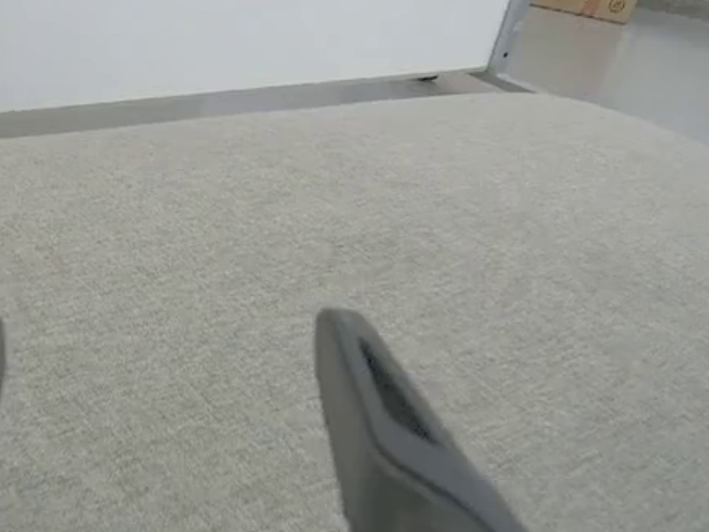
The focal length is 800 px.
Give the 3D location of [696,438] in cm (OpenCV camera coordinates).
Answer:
(9.3, 4.9, 25.5)

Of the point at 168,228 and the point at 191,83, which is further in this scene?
the point at 191,83

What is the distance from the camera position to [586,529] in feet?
0.674

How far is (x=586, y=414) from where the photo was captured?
0.246m

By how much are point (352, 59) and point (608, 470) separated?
1.210m

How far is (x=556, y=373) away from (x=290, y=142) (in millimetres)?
177

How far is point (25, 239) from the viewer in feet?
0.791

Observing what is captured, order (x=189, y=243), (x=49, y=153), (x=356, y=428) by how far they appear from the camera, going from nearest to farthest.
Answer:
(x=356, y=428) → (x=189, y=243) → (x=49, y=153)

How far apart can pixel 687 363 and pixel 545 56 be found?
2.064 metres

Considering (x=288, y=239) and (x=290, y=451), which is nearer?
(x=290, y=451)

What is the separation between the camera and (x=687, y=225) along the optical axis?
0.405 meters

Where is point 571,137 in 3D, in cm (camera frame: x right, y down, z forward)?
(11.6, -7.3, 49.4)

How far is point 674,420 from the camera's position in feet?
0.847

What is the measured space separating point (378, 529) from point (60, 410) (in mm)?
117

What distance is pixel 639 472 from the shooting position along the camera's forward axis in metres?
0.231

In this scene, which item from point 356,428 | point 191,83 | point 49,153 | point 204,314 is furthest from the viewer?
point 191,83

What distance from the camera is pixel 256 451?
0.189 metres

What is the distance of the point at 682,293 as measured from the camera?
0.337m

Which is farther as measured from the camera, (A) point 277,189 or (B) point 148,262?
(A) point 277,189

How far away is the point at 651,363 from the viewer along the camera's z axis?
28.1 cm

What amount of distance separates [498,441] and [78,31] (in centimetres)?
90.0

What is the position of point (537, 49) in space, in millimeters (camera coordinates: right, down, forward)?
(455, -568, 2279)

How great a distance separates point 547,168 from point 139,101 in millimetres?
787
